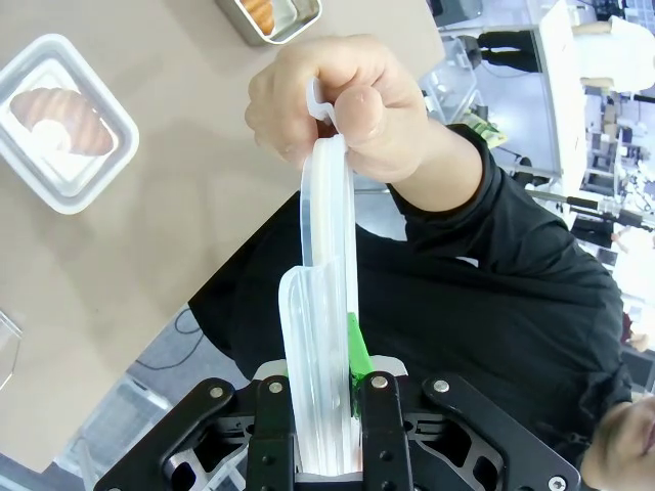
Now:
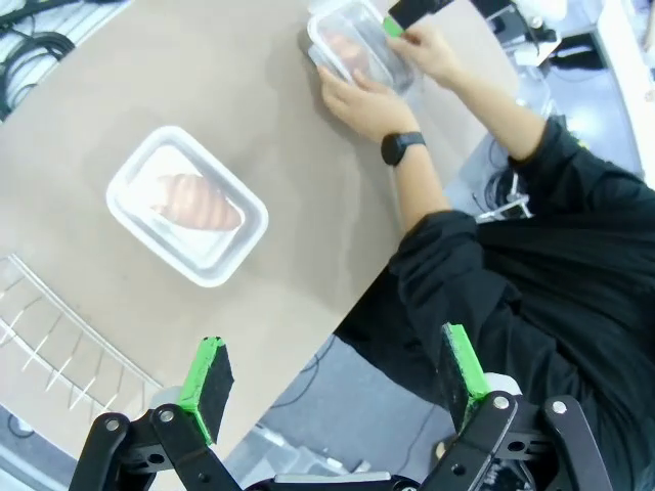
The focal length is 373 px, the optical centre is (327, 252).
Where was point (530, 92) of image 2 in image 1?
[456, 80]
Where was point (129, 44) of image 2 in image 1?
out of view
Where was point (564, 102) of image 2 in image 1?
[489, 95]
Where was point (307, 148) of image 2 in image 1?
[198, 78]
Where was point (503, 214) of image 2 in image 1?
hidden
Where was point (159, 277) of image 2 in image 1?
[21, 203]
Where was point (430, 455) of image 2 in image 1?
hidden
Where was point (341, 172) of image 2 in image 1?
[231, 108]
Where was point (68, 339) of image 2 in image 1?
out of view
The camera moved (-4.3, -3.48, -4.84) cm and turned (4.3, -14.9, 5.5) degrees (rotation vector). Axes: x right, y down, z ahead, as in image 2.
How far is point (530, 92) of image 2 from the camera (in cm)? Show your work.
In image 1: (456, 80)
Lens distortion: too large to triangulate
Estimated depth: about 199.4 cm
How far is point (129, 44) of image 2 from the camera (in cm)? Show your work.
In image 1: out of view, so can't triangulate
Estimated depth: about 41.2 cm
